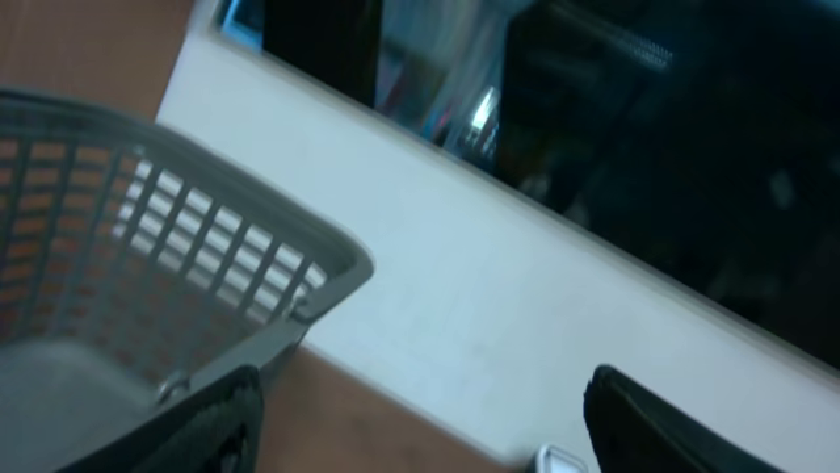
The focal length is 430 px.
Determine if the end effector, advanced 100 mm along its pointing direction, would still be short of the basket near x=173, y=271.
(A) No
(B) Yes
B
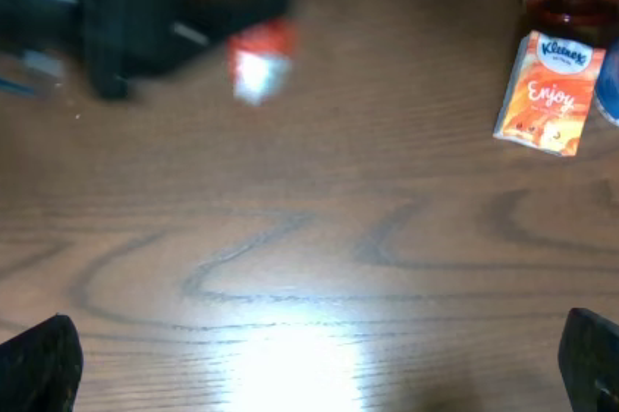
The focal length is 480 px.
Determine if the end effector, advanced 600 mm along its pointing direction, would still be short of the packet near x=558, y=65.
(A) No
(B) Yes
A
